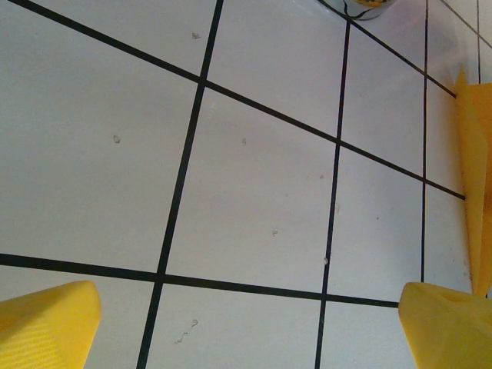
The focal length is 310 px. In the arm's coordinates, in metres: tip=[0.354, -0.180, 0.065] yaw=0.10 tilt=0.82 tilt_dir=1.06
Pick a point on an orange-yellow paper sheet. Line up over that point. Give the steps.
Orange-yellow paper sheet: pixel (473, 99)
Spot straight below the gripper: (184, 278)
Error right in the picture ≈ 0.280 m
Error up in the picture ≈ 0.153 m
Picture right, in the arm's axes = (cos(yaw), sin(yaw)) = (cos(0.10), sin(0.10)) = (0.995, 0.100)
Picture up, in the arm's axes = (-sin(yaw), cos(yaw)) = (-0.100, 0.995)
Move = error right * picture right + error up * picture up = 0.280 * (0.995, 0.100) + 0.153 * (-0.100, 0.995) = (0.263, 0.180) m
New position = tip + move = (0.354, -0.180) + (0.263, 0.180) = (0.617, 0.000) m
Distance to move = sqrt(0.263^2 + 0.180^2) = 0.319 m
Lined up already (within 0.02 m)? 0.319 >= 0.02, so no
